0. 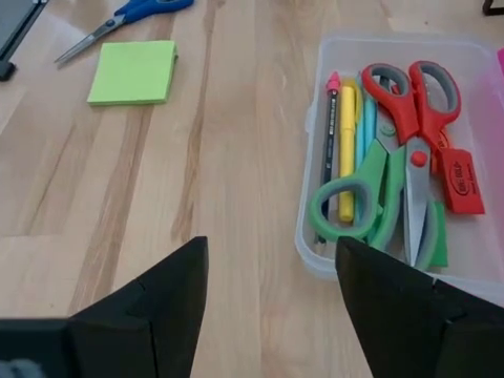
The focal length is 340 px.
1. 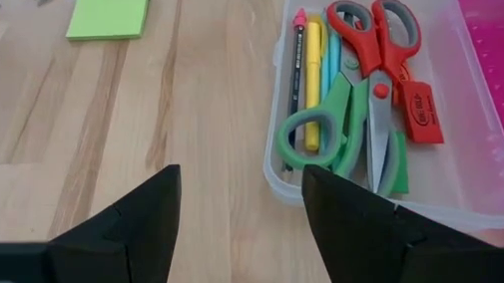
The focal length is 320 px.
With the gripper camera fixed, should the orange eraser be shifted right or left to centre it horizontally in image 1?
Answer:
left
